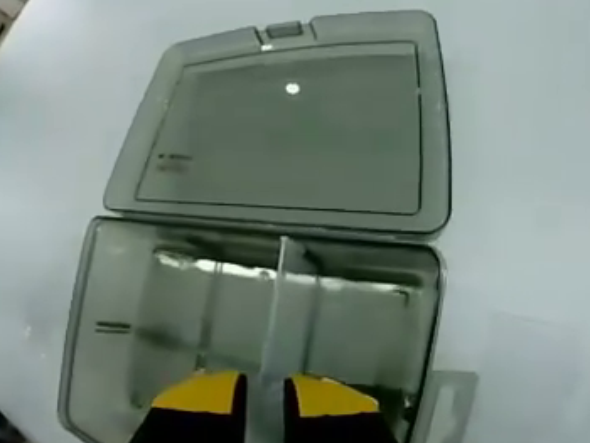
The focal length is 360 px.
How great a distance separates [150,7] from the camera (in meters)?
0.283

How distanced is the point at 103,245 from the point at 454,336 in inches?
6.67

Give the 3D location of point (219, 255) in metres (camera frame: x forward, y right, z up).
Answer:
(0.176, -0.038, -0.017)

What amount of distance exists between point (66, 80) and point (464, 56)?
36.9 cm

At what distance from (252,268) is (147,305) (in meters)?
0.068

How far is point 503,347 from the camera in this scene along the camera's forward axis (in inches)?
4.99

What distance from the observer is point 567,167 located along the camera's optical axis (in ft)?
0.442

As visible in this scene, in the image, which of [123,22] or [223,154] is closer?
[223,154]

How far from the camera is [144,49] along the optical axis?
0.261m

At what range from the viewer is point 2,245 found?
0.875 ft

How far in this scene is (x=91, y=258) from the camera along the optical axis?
15.5 centimetres

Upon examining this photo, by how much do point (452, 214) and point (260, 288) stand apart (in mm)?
96

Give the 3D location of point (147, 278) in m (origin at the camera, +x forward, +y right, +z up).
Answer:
(0.190, -0.084, -0.033)

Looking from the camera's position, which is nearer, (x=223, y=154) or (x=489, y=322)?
(x=489, y=322)

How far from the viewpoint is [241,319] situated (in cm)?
16.7

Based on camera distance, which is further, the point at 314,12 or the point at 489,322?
the point at 314,12

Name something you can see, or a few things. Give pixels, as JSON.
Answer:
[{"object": "clear divider", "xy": [282, 312]}]

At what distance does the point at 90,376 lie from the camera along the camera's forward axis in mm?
151
